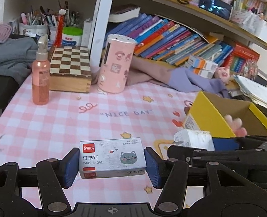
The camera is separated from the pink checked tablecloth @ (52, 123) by 393 mm.
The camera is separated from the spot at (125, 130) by 450 mm.
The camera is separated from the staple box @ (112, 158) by 137 mm.
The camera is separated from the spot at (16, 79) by 466 mm.
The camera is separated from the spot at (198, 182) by 93 mm.
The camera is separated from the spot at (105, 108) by 496 mm.
